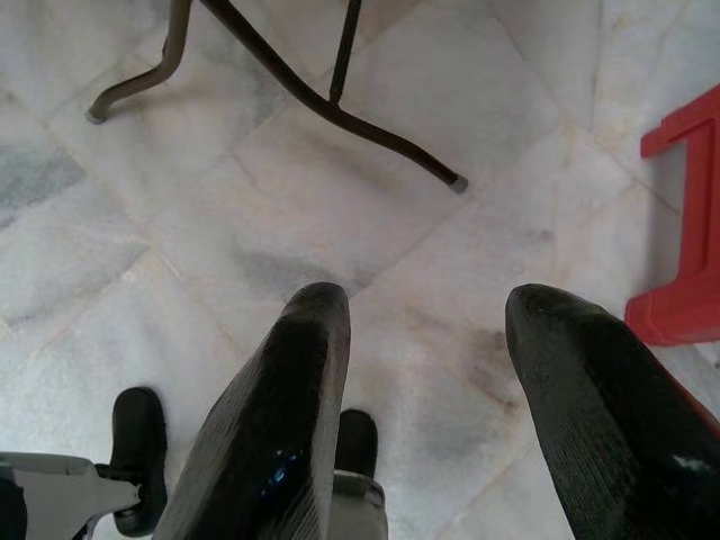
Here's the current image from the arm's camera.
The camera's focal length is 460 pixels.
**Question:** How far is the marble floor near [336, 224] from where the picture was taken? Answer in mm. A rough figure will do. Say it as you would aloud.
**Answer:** seven hundred twenty millimetres

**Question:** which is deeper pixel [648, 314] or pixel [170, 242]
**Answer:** pixel [170, 242]

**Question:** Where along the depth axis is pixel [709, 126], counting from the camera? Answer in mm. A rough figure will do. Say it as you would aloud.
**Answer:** six hundred six millimetres

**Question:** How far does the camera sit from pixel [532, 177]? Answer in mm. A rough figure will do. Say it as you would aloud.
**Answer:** seven hundred twenty-seven millimetres

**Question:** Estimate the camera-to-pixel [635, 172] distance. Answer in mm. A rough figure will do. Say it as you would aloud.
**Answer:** seven hundred twenty-four millimetres

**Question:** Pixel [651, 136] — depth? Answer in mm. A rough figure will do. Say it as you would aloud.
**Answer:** seven hundred six millimetres

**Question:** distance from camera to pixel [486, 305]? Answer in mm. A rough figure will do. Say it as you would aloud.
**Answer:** six hundred eighty-two millimetres

